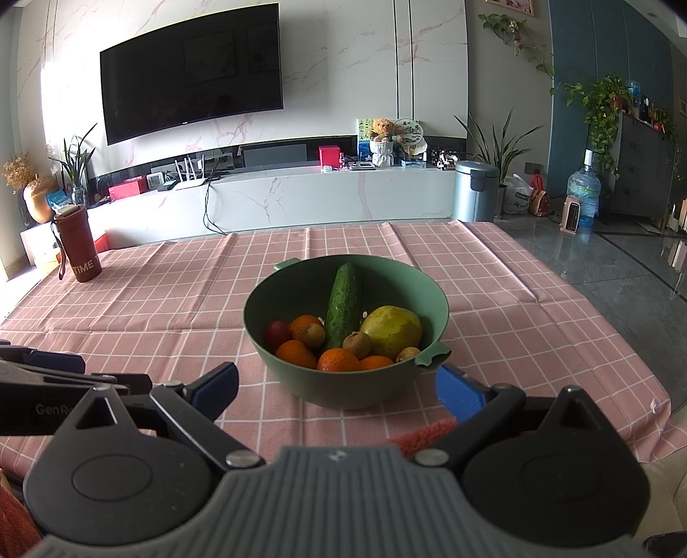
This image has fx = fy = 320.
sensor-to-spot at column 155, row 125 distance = 5 ft
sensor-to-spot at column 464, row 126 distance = 6 ft
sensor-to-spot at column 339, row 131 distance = 6 ft
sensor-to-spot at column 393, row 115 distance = 6 ft
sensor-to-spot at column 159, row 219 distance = 6 ft
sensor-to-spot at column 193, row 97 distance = 5 ft
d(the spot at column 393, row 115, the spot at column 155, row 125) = 5 ft
